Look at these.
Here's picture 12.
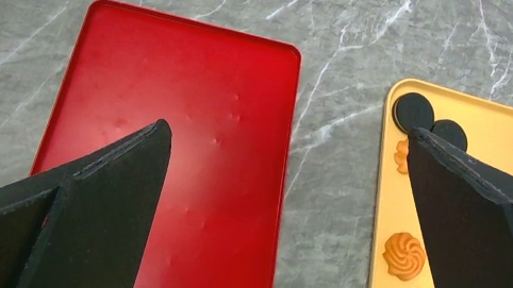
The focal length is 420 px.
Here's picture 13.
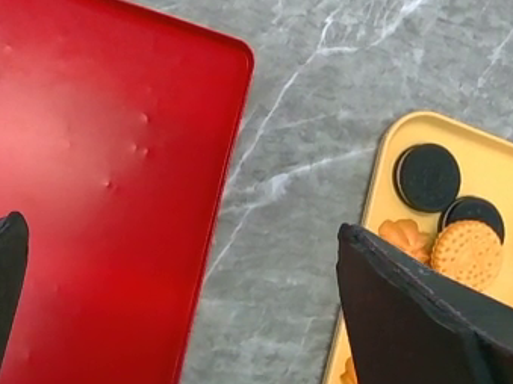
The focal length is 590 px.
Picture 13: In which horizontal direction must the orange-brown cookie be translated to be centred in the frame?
left
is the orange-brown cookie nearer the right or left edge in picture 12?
right
